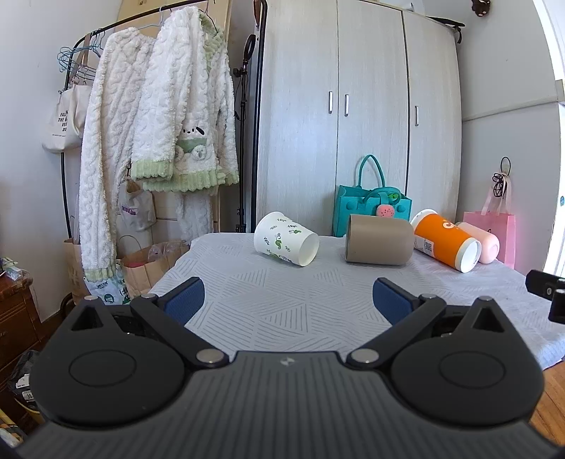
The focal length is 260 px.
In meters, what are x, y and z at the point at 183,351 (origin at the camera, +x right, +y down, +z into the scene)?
(-0.027, 0.036, 0.060)

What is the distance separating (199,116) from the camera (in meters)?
0.731

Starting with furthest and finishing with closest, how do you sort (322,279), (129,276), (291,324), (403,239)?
1. (129,276)
2. (403,239)
3. (322,279)
4. (291,324)

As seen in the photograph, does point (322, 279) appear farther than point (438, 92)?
No

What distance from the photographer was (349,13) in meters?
0.937

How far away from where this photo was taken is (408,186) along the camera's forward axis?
113.5 cm

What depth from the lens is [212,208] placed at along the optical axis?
118.2cm

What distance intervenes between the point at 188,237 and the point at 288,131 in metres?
0.613

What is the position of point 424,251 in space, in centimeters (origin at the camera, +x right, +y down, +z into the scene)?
(25.7, 6.1, 43.7)

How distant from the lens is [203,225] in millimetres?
1091

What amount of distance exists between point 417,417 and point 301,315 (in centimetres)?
22.5

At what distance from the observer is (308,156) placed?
107.9cm

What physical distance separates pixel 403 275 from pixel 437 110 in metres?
1.112

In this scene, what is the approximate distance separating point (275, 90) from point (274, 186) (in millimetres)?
409

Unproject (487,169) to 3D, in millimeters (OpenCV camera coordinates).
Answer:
(950, -231, 951)

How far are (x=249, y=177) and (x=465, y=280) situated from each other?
1040 mm

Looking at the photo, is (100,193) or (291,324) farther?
(100,193)

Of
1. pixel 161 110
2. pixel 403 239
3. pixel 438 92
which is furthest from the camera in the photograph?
pixel 438 92

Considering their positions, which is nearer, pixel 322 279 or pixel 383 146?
pixel 322 279

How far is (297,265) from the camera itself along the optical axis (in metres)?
0.382

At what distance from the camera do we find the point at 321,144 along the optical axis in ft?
3.516

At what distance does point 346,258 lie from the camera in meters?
0.398

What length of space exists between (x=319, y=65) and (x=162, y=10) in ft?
2.360
